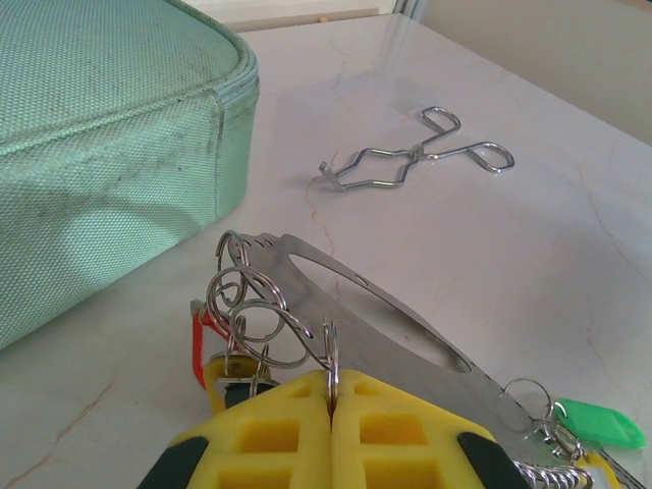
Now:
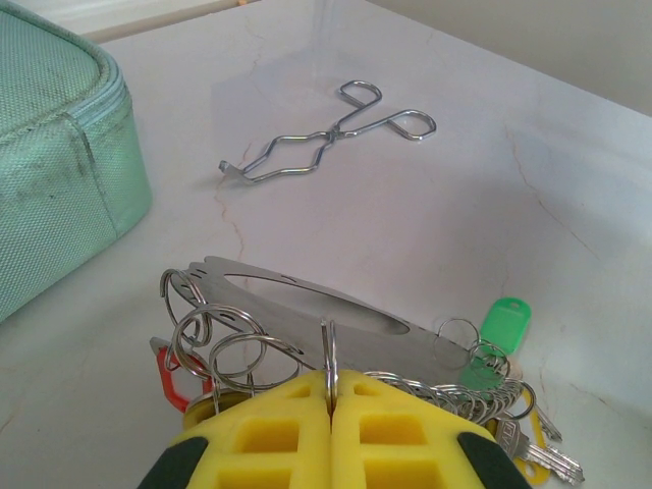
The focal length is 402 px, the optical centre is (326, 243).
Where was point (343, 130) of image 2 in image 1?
[427, 152]
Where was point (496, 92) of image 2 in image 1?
[569, 138]
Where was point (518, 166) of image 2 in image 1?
[594, 213]
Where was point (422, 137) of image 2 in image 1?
[500, 170]
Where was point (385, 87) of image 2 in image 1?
[462, 117]
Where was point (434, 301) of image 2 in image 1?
[521, 334]
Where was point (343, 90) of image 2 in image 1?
[425, 113]
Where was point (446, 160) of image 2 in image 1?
[525, 196]
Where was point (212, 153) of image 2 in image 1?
[302, 154]
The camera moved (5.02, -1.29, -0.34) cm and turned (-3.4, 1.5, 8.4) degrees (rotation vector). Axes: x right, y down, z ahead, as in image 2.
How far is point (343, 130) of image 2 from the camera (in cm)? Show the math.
Match in image 1: (427, 152)
Lens distortion: small
With the camera's turn undone = (427, 152) rotated by (3.4, -1.5, -8.4) degrees = (401, 114)
Shift in x = 401 - 343 = 58 px
Pixels from centre = 401 - 326 = 75 px
Depth = (focal length × move right - pixels from centre × move ahead) / shift = (402 × 5.02 - 75 × (-0.34)) / 58 = (2018.04 - (-25.5)) / 58 = 2043.54 / 58 = 35.2 cm
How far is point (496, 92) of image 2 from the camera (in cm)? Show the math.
Match in image 1: (569, 138)
Lens distortion: small
With the camera's turn undone = (569, 138) rotated by (3.4, -1.5, -8.4) degrees = (540, 80)
Shift in x = 540 - 496 = 44 px
Pixels from centre = 540 - 326 = 214 px
Depth = (focal length × move right - pixels from centre × move ahead) / shift = (402 × 5.02 - 214 × (-0.34)) / 44 = (2018.04 - (-72.76)) / 44 = 2090.8 / 44 = 47.5 cm
